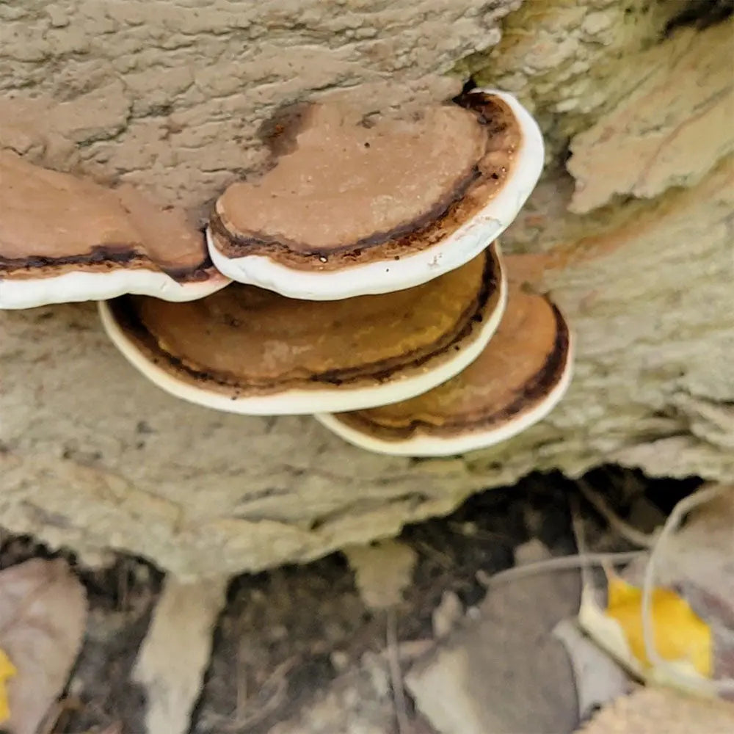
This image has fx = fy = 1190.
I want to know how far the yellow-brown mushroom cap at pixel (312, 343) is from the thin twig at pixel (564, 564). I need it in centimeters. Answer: 20.0 centimeters
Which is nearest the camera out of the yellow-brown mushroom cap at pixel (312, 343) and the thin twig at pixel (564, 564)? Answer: The yellow-brown mushroom cap
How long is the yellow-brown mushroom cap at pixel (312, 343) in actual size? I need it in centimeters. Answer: 8.5 centimeters
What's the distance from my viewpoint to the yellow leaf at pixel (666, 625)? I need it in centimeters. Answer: 40.4 centimeters
